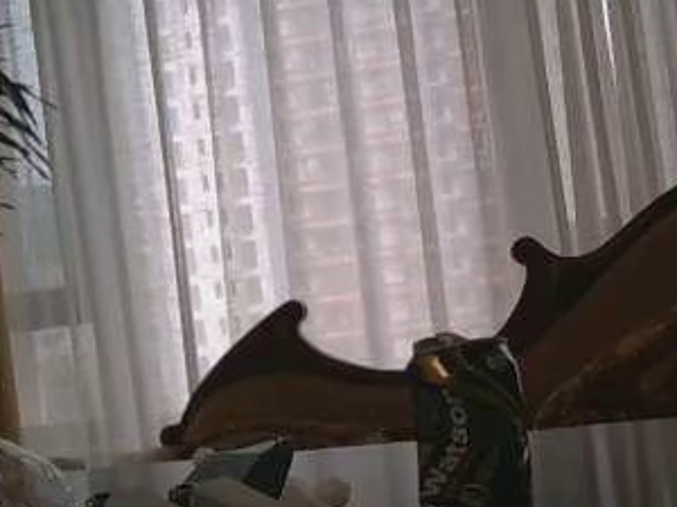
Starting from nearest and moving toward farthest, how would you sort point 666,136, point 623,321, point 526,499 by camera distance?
point 526,499, point 623,321, point 666,136

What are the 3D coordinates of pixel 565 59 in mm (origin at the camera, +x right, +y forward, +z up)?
(636, 2409, 545)

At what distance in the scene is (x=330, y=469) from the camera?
62.7cm

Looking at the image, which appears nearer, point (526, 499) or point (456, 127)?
point (526, 499)

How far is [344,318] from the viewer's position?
2.584 metres

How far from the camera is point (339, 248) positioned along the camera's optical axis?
2587 millimetres

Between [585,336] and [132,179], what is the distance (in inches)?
60.96

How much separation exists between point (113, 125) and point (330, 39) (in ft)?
2.351

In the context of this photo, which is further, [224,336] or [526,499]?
[224,336]

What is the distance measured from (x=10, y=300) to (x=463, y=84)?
1551mm

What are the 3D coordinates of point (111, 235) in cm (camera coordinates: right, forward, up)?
(-67.4, 278.4, 5.5)

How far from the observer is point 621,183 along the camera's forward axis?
2.367 metres

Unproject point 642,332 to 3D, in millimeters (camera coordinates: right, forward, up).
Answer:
(570, 1596, -149)

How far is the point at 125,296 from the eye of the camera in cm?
277.4

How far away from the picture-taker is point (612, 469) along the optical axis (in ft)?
1.671

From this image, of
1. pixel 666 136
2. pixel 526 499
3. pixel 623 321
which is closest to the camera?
pixel 526 499

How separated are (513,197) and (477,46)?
443mm

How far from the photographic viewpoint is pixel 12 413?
2.800 metres

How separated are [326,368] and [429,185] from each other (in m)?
0.753

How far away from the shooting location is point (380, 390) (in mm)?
1903

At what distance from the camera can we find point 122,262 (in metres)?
2.775

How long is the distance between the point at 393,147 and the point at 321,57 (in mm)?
343

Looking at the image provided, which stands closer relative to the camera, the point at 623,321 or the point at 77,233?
the point at 623,321
